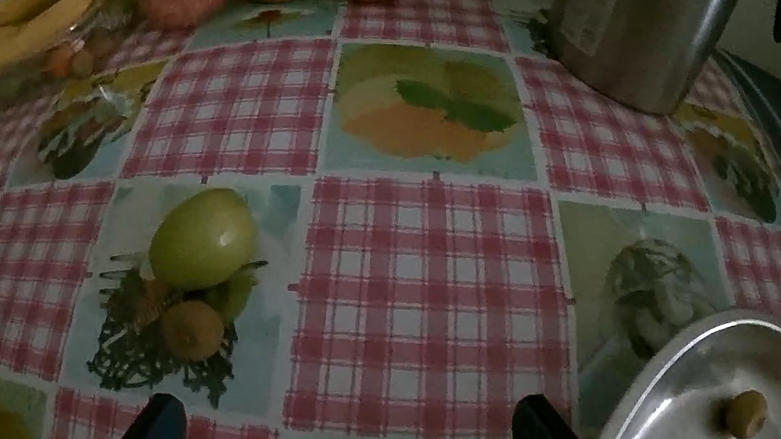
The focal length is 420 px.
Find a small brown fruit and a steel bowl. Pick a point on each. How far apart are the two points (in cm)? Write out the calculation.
Small brown fruit: at (192, 329), depth ≈ 15.9 cm
Steel bowl: at (688, 359), depth ≈ 13.3 cm
Difference across the image ≈ 21.0 cm
Depth difference = 15.9 − 13.3 = 2.6 cm
Straight-line distance = √(difference across the image² + depth difference²) = √(21.0² + 2.6²) = 21.2 cm
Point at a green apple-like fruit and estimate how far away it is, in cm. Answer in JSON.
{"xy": [204, 238], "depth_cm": 16.3}
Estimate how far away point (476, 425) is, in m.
0.156
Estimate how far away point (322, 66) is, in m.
0.243
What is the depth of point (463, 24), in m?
0.263
